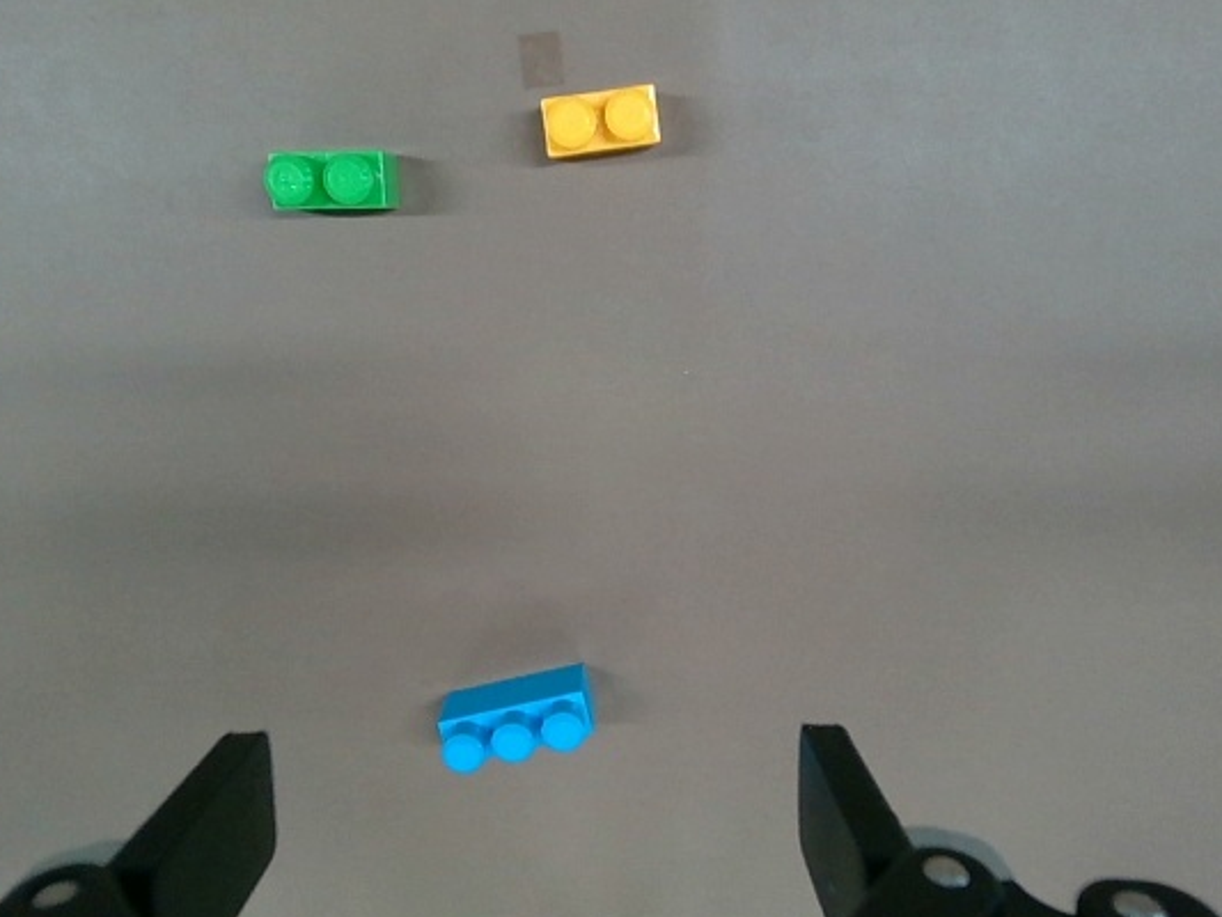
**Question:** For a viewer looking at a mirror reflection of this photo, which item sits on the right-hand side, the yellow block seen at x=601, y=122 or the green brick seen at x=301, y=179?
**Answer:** The green brick.

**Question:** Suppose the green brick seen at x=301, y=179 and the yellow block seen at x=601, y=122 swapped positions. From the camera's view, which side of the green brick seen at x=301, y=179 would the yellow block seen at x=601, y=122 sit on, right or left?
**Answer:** Left.

